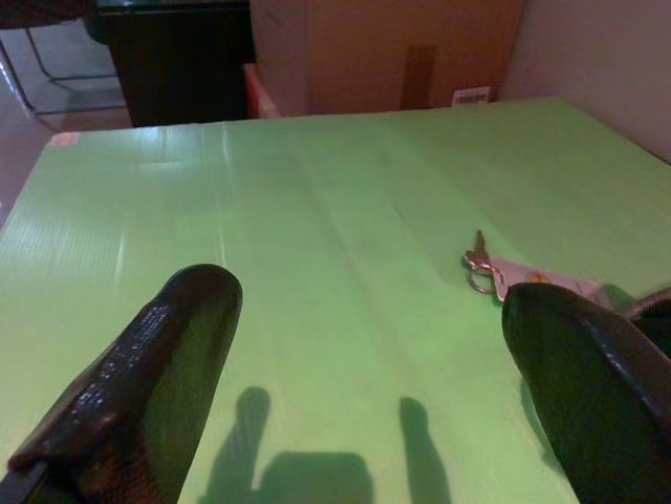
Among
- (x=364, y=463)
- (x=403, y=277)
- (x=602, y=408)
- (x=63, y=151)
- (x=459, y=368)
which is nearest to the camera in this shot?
(x=602, y=408)

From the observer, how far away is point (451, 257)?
302 millimetres

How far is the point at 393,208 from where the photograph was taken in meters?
0.344

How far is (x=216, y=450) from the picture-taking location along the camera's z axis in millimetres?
190

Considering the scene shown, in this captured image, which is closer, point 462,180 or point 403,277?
point 403,277

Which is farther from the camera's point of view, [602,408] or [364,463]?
[364,463]

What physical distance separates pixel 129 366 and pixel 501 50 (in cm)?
65.9

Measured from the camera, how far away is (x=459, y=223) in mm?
334

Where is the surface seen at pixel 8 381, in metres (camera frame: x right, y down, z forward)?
(-0.164, 0.064, 0.208)

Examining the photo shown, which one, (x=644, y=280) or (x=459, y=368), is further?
(x=644, y=280)

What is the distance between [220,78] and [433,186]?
0.637 m

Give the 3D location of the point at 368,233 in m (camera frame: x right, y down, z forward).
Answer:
(0.020, -0.014, 0.317)

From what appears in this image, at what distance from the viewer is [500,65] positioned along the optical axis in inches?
23.83

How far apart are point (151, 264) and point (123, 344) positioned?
0.230 m

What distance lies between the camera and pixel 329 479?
0.185 metres

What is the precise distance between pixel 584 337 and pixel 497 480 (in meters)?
0.147

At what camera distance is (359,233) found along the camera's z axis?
1.036ft

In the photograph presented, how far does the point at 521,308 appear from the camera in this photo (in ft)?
0.308

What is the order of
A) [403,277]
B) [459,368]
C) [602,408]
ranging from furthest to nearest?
[403,277], [459,368], [602,408]

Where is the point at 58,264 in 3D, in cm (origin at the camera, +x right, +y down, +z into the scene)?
(-18.2, 0.8, 27.0)

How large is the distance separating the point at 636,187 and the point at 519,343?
39.3 centimetres

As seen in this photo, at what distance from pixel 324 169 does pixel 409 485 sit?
0.268 meters

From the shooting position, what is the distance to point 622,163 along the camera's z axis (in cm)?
43.2
